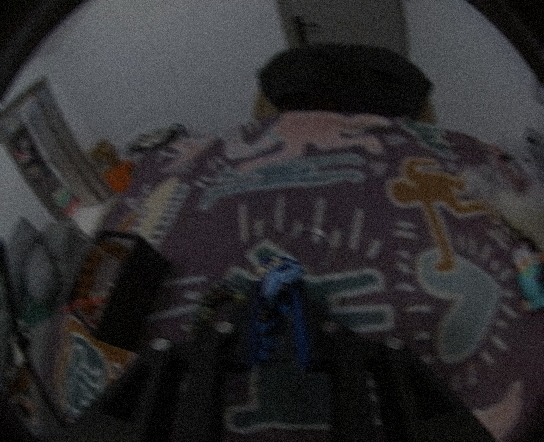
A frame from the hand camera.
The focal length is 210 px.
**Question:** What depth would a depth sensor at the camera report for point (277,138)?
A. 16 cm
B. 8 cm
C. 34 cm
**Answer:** C

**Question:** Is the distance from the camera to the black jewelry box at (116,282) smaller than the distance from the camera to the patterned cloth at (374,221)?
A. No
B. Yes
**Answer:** B

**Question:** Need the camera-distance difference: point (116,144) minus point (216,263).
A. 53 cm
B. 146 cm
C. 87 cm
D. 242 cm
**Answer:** B

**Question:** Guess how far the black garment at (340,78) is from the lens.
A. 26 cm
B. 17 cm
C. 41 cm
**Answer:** C

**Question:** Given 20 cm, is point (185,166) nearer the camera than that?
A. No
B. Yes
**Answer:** A

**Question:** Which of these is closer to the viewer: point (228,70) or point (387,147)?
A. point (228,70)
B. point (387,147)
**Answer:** B

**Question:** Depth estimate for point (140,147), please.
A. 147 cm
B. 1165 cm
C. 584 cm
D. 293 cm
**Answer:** A

